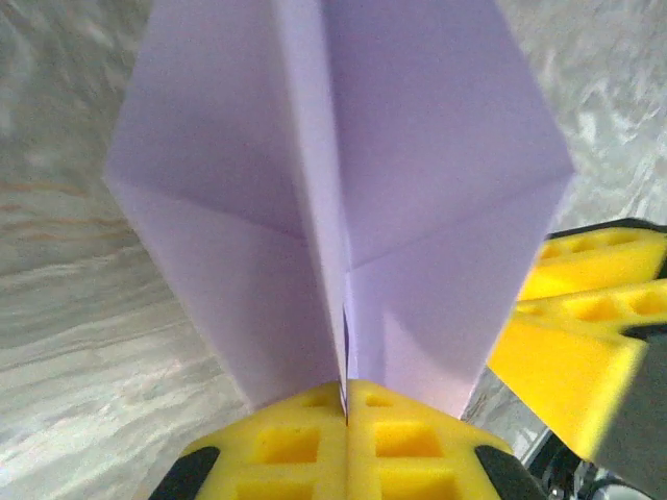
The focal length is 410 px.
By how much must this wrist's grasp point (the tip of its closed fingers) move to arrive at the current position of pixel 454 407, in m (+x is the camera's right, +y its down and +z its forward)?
(0.031, 0.009, 0.021)

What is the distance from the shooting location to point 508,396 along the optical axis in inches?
10.03

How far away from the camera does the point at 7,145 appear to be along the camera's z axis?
0.283ft

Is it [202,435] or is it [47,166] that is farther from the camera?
[202,435]

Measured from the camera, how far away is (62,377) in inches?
3.90

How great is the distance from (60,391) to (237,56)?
9.1cm

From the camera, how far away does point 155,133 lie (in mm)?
97

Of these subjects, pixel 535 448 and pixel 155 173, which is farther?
pixel 535 448

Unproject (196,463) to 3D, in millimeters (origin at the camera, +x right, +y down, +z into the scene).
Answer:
(-21, 31, 60)

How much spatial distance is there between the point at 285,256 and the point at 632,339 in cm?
8.1

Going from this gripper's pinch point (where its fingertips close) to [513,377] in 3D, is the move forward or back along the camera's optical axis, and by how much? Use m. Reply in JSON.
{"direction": "forward", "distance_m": 0.019}

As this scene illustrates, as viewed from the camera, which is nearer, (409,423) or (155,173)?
(409,423)

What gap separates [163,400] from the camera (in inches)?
4.57

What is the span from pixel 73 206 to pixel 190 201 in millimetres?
27

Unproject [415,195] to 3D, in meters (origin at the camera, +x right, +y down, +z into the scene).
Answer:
(0.017, -0.012, 0.091)

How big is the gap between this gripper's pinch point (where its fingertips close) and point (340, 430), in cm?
2.5

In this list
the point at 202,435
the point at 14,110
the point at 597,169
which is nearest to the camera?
the point at 14,110

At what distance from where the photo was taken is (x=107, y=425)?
0.353ft

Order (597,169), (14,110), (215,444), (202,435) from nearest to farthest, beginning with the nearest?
(215,444) < (14,110) < (202,435) < (597,169)

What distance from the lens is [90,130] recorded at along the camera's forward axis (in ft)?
0.313

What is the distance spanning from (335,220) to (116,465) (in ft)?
0.297

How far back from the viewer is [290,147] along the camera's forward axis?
0.091 meters

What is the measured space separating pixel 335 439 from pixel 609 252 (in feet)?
0.358

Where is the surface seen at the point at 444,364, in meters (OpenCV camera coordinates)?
(0.028, 0.030, 0.107)

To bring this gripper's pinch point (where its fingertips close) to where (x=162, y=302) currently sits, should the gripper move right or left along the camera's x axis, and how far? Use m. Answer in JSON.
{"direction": "left", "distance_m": 0.050}

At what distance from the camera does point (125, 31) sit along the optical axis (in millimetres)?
97
